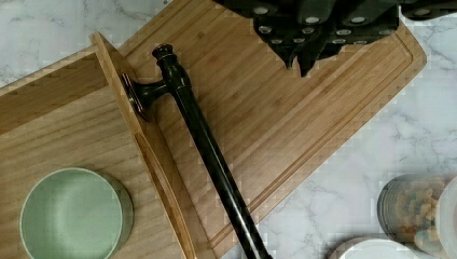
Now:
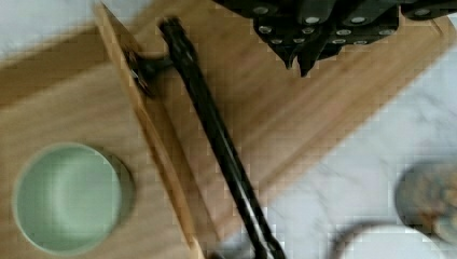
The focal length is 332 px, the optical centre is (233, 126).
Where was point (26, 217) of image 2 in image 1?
[29, 240]
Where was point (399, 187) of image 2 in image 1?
[380, 202]
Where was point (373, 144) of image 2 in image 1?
[356, 160]
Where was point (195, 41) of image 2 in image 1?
[187, 67]
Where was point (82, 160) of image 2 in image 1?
[82, 182]
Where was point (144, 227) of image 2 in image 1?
[143, 246]
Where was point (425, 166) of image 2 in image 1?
[403, 182]
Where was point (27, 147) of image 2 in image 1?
[27, 171]
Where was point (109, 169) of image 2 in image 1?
[109, 192]
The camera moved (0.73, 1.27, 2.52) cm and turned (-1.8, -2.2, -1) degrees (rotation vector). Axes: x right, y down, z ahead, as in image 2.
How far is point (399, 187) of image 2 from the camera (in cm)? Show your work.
Match in image 1: (380, 202)
Lens distortion: small
Without the rotation = (380, 202) rotated by (1.8, 2.2, 1) degrees = (393, 195)
Parallax in y = 195 - 187 = 8 px, too small to triangulate
Estimated depth ≈ 39.1 cm
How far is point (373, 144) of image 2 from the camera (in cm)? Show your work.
Match in image 1: (356, 160)
Lens distortion: small
Without the rotation = (356, 160) rotated by (1.8, 2.2, 1) degrees = (370, 152)
Parallax in y = 152 - 144 = 8 px, too small to triangulate
Estimated depth ≈ 40.2 cm
